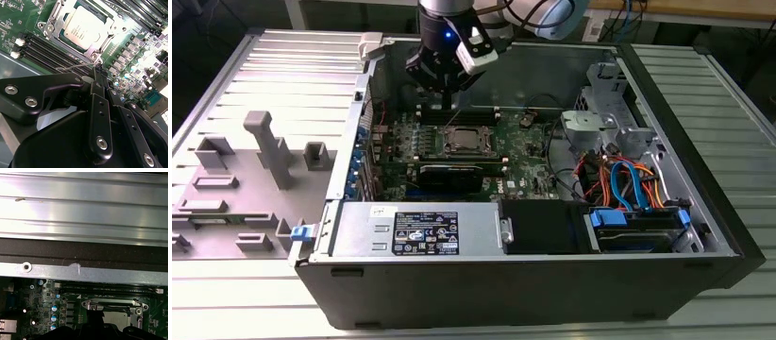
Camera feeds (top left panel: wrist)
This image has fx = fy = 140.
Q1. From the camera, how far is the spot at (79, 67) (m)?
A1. 0.209 metres.

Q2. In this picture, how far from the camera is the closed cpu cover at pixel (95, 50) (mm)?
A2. 194 millimetres.

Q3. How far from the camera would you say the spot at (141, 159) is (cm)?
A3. 6.3 centimetres.

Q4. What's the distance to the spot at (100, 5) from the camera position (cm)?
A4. 16.6 centimetres.

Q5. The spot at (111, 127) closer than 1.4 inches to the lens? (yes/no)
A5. No.

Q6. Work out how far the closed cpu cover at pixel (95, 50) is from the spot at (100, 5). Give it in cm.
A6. 5.6 centimetres.

